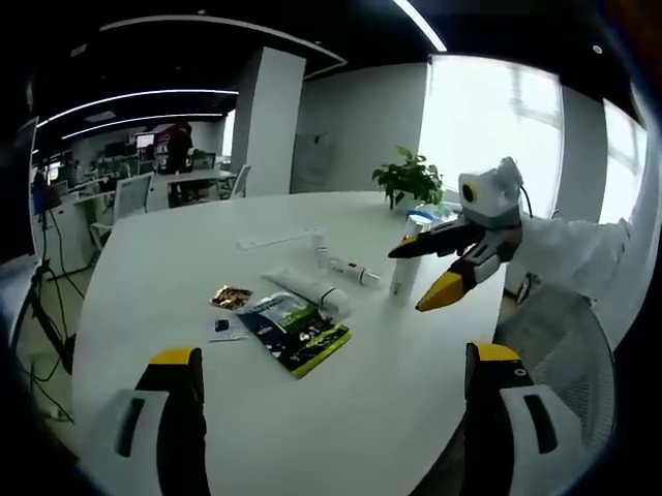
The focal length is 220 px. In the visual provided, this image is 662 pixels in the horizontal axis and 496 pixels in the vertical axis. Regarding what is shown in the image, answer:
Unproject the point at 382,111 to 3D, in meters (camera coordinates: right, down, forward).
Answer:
(0.668, -1.924, 2.596)

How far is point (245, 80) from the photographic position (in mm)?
2381

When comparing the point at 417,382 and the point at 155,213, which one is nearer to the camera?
the point at 417,382

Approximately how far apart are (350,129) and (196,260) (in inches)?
127.73

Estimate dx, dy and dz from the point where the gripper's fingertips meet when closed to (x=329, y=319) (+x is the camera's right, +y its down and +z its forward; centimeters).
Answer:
(-0.6, 6.7, 21.7)

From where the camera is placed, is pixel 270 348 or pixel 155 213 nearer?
pixel 270 348

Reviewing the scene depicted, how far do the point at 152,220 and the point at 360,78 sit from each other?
3.470 meters

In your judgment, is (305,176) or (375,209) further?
(305,176)

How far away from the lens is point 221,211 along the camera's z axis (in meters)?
0.837

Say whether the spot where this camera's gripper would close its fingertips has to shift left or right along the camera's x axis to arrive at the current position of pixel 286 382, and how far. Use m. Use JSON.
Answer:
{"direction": "left", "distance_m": 0.057}

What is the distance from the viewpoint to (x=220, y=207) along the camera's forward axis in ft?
2.925

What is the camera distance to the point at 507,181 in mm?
175

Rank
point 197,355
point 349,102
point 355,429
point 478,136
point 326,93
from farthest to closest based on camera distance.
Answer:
point 326,93 → point 349,102 → point 478,136 → point 355,429 → point 197,355

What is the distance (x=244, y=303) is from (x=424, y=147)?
9.009 feet

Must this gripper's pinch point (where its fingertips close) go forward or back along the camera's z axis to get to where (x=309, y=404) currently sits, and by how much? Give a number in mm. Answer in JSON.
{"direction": "forward", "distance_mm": 78}

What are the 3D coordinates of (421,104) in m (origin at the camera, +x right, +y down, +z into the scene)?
(1.105, -1.818, 2.189)

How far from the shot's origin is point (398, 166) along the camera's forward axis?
105.3cm

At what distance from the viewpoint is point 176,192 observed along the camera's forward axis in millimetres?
2577

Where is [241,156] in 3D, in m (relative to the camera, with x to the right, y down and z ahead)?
(-1.321, -1.288, 2.703)

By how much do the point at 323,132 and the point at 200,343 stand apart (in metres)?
3.779

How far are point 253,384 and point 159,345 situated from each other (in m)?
0.161

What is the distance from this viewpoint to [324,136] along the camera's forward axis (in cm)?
334.7

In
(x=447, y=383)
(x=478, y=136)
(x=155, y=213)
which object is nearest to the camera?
(x=447, y=383)

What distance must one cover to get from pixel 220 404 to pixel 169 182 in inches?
94.55

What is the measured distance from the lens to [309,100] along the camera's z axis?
3526 mm

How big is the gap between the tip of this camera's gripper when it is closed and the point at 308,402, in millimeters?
154

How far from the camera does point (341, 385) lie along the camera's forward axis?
23.2cm
